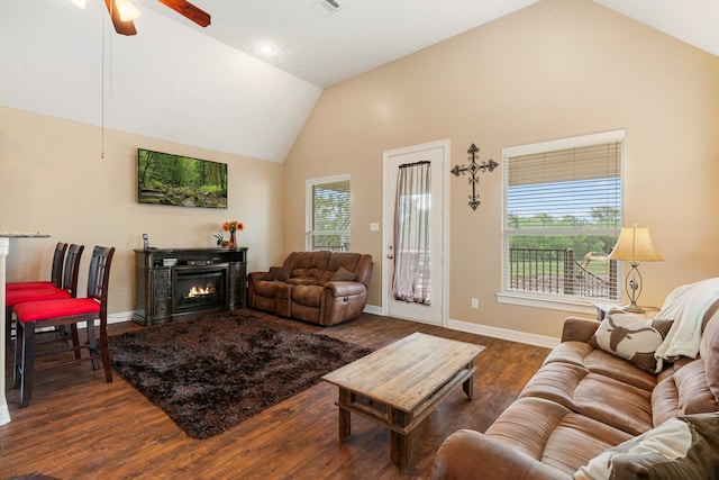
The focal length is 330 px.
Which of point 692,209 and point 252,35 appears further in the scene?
point 252,35

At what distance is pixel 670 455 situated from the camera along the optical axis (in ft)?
2.33

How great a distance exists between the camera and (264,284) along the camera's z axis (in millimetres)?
4949

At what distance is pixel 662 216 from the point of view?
115 inches

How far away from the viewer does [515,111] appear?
12.2ft

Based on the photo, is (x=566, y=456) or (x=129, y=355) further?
(x=129, y=355)

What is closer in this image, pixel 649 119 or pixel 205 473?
pixel 205 473

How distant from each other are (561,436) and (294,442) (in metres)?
1.36

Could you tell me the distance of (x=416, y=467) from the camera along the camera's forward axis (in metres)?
1.69

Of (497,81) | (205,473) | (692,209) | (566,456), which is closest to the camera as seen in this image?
(566,456)

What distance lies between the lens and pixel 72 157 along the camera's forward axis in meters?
4.11

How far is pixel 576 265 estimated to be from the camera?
3.42 metres

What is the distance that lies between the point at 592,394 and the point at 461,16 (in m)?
3.88

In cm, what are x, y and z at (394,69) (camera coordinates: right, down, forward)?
(50, -242, 471)

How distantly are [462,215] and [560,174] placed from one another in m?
1.11

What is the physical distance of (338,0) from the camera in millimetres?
3383

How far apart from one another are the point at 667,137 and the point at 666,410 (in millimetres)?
2659

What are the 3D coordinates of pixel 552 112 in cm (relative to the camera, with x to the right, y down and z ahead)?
(202, -133, 348)

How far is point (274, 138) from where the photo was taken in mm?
5930

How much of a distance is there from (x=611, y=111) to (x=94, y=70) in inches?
219

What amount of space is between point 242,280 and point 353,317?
1.94 metres

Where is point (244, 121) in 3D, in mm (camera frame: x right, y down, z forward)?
(-1862, -1907, 5363)

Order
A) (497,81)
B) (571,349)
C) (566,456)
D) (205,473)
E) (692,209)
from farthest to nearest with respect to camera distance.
(497,81), (692,209), (571,349), (205,473), (566,456)
